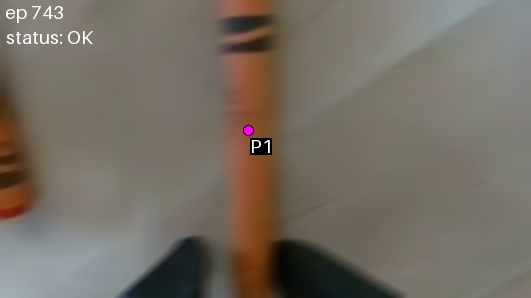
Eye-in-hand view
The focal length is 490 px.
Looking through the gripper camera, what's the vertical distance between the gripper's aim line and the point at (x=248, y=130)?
Up 33 millimetres
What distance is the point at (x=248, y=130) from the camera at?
Approx. 90 millimetres
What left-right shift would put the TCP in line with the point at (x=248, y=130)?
Left 3 millimetres
